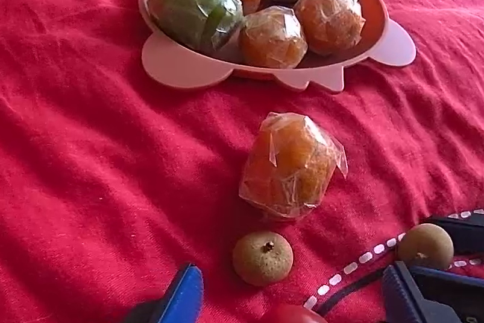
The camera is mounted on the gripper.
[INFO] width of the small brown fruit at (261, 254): 2.4 centimetres.
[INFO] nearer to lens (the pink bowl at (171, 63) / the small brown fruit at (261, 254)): The small brown fruit.
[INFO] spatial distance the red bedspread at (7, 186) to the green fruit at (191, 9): 11.9 centimetres.
